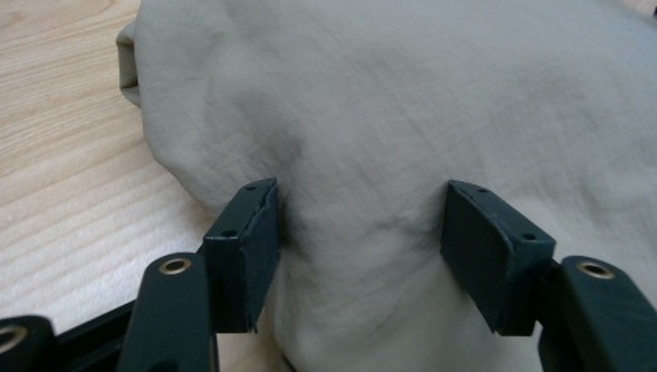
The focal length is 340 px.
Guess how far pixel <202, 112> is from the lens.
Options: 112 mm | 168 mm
112 mm
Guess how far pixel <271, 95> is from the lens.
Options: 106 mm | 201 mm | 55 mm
106 mm
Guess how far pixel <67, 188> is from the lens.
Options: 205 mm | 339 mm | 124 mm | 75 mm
124 mm
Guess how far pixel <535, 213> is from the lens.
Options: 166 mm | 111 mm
111 mm
